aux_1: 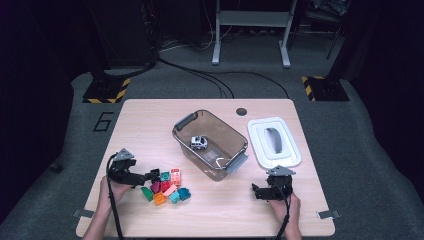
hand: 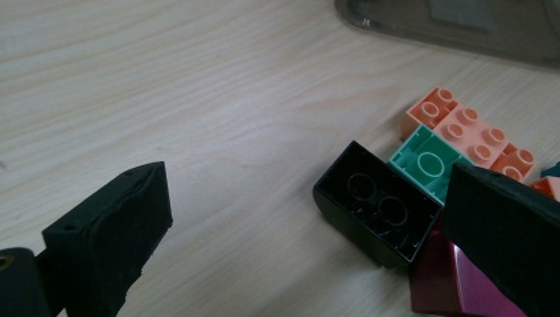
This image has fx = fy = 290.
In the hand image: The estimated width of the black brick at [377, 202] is 5 cm.
